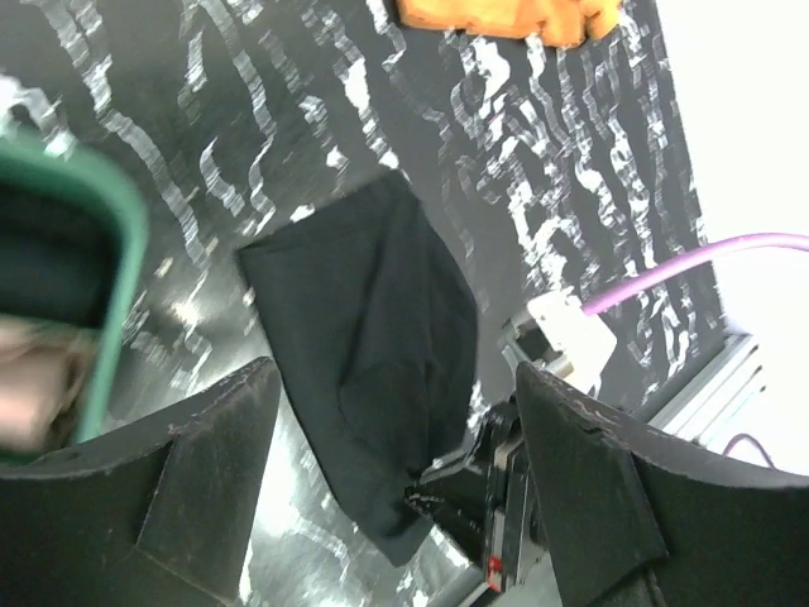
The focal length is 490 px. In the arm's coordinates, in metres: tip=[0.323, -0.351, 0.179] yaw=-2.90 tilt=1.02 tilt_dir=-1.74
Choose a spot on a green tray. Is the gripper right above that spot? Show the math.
Green tray: pixel (77, 177)
Spot straight below the gripper: (248, 346)
Gap right in the image ≈ -0.085 m
Gap up in the image ≈ 0.065 m
Image right, in the arm's axes = (cos(yaw), sin(yaw)) = (cos(-2.90), sin(-2.90)) = (-0.971, -0.239)
Image up, in the arm's axes = (-sin(yaw), cos(yaw)) = (0.239, -0.971)
Move = gap right × image right + gap up × image up = -0.085 × (-0.971, -0.239) + 0.065 × (0.239, -0.971) = (0.098, -0.043) m
New position = tip + move = (0.323, -0.351) + (0.098, -0.043) = (0.421, -0.394) m
Distance to move = √(0.098² + (-0.043)²) = 0.107 m
Lined up (within 0.02 m)? 0.107 ≥ 0.02, so no
